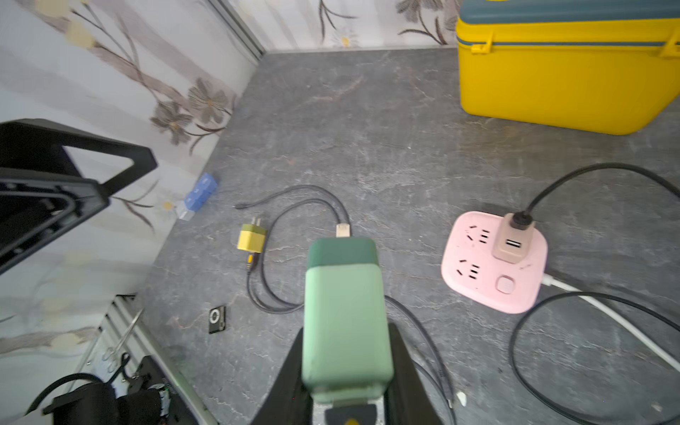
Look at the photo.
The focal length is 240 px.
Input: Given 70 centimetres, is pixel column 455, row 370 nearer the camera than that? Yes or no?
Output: yes
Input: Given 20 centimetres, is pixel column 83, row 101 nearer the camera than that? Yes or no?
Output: no
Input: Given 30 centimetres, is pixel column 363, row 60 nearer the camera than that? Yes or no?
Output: no
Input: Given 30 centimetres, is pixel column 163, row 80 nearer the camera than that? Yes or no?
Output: no
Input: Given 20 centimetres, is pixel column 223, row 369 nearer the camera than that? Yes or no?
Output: no
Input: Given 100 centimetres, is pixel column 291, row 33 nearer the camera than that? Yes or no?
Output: yes
